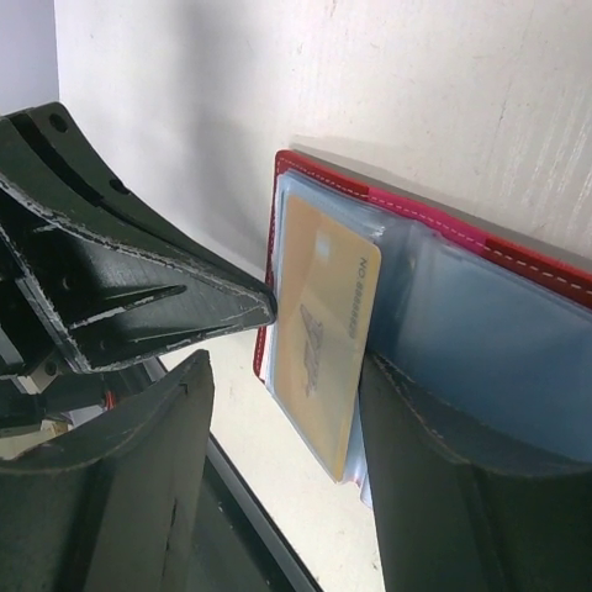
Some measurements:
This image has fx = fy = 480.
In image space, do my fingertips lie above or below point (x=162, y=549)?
above
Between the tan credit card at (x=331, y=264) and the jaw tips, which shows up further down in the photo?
the jaw tips
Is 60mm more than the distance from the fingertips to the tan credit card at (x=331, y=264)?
yep
